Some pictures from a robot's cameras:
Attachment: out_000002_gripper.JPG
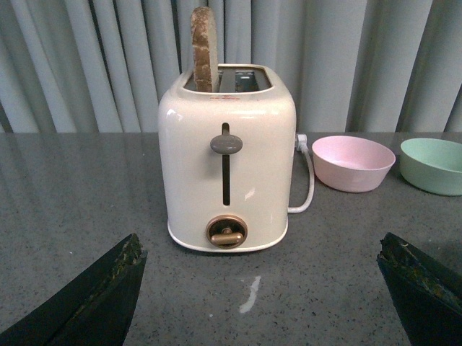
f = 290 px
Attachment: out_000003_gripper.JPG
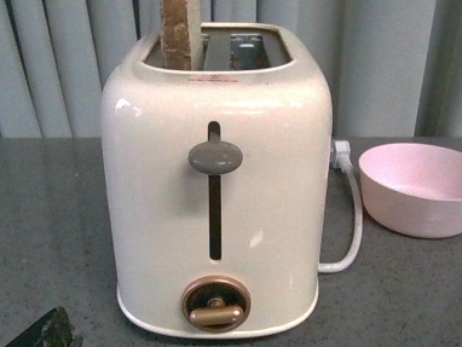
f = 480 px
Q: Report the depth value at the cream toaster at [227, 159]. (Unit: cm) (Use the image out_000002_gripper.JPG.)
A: 23.1 centimetres
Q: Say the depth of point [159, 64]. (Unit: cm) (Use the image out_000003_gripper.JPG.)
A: 29.9 centimetres
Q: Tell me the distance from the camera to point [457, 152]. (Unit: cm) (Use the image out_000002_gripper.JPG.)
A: 45.5 centimetres
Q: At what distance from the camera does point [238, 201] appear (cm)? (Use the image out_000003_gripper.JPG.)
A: 24.2 centimetres
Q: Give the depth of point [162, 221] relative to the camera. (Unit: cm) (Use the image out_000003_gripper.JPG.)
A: 24.8 centimetres
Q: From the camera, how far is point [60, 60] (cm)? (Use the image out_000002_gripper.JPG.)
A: 55.1 centimetres
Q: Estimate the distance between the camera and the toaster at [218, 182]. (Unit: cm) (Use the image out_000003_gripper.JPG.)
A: 23.2 centimetres
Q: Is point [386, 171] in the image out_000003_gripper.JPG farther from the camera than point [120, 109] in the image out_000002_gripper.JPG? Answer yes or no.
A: no
